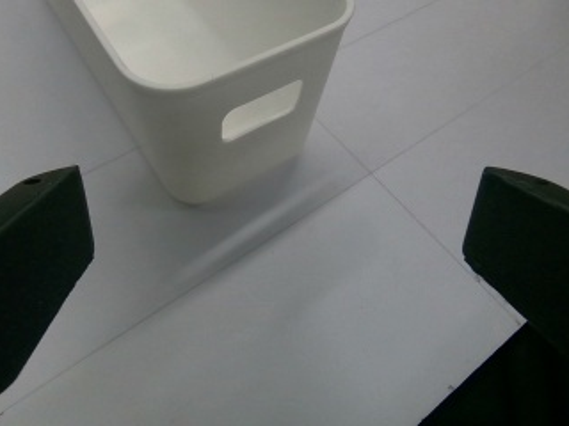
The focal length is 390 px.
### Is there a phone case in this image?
no

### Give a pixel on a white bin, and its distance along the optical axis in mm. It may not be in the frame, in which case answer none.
(214, 107), 139 millimeters

